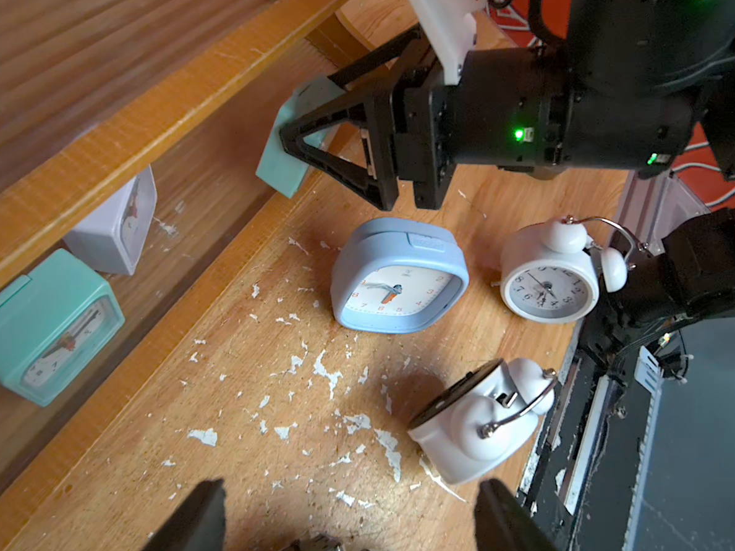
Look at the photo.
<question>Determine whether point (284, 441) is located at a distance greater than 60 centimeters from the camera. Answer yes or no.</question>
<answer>No</answer>
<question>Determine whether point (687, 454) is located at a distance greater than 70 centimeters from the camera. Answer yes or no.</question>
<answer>No</answer>
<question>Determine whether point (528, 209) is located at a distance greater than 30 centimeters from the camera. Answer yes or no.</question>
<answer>Yes</answer>
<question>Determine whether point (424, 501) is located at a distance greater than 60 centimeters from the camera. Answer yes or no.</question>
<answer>No</answer>
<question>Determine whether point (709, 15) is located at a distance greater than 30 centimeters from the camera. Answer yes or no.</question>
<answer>No</answer>
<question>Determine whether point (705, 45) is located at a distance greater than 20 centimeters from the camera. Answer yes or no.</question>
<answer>No</answer>
